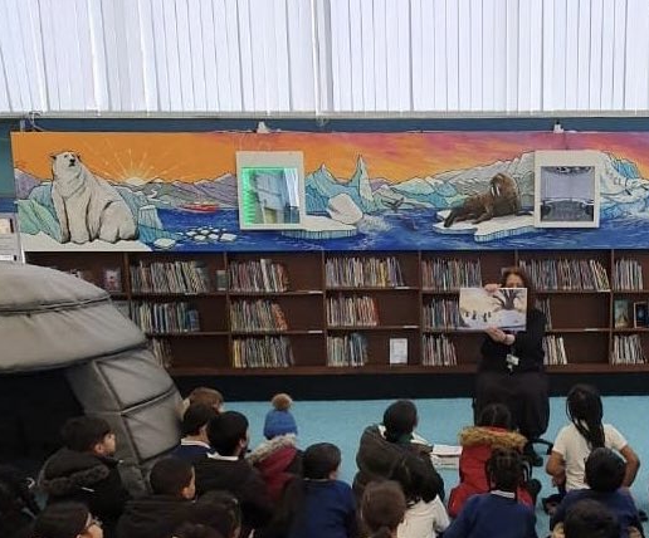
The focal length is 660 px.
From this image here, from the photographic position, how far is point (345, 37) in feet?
22.7

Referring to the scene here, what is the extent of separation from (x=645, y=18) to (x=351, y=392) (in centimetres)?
478

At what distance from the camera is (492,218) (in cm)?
635

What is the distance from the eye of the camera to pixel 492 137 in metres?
6.30

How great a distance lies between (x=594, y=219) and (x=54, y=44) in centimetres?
559

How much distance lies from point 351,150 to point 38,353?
3586mm

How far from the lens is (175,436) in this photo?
165 inches

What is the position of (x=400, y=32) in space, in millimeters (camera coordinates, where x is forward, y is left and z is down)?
(6920, -767, -2398)

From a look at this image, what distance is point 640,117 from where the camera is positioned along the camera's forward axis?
22.6 ft

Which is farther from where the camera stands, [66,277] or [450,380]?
[450,380]

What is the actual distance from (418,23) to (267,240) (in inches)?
107

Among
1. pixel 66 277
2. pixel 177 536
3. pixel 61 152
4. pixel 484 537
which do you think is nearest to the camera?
pixel 177 536

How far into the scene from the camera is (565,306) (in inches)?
263

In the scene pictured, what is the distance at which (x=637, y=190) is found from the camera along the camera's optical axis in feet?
20.7

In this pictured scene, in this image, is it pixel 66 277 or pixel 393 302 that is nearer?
pixel 66 277

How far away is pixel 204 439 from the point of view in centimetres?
367

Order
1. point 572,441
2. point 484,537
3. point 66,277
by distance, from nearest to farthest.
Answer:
point 484,537, point 572,441, point 66,277

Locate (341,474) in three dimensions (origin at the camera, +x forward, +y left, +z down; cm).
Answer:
(448, -12, 141)

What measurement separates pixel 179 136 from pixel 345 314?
2.34 meters

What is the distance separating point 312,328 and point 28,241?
287cm

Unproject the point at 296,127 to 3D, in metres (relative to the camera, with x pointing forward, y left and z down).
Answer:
(6.85, 0.29, -1.43)

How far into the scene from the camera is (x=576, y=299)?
666 cm

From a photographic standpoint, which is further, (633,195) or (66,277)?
(633,195)
